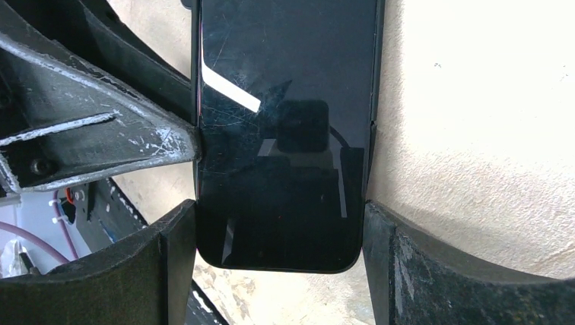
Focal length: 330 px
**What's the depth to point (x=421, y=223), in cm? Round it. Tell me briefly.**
The camera is separated from point (x=421, y=223) by 14 centimetres.

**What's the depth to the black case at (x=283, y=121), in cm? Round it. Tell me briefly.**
The camera is separated from the black case at (x=283, y=121) by 14 centimetres.

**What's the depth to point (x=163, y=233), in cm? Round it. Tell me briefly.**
The camera is separated from point (x=163, y=233) by 10 centimetres.

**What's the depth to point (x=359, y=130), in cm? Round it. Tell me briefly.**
The camera is separated from point (x=359, y=130) by 14 centimetres.

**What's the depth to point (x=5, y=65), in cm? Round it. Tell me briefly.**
The camera is separated from point (x=5, y=65) by 13 centimetres.

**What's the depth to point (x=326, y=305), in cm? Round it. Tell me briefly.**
The camera is separated from point (x=326, y=305) by 18 centimetres.

